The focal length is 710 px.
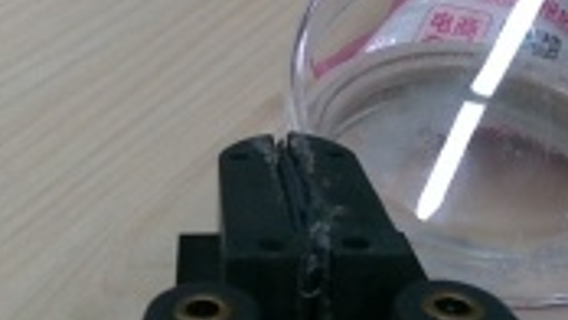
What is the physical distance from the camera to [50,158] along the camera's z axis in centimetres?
26.7

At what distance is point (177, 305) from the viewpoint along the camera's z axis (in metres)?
0.073

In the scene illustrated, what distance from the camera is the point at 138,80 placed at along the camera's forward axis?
302 millimetres

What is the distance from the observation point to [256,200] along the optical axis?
9.3cm

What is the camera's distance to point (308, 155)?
0.114 meters

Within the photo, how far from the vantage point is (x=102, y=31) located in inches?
12.85

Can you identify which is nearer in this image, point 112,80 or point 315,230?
point 315,230

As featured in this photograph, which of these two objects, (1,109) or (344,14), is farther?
(1,109)

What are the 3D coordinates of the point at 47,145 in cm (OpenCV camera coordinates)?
(-9.3, -0.6, 27.2)

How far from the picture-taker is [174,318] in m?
0.070

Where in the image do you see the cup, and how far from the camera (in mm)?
(530,106), 154 mm

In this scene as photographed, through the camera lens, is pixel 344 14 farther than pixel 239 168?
Yes

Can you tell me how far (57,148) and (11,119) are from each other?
0.093 feet

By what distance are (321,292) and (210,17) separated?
0.889 feet

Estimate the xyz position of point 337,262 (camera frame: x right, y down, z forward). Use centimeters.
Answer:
(0.6, 1.1, 7.9)

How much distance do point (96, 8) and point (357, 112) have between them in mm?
223

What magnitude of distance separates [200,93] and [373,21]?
15.3 cm

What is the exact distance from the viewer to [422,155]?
0.505 feet
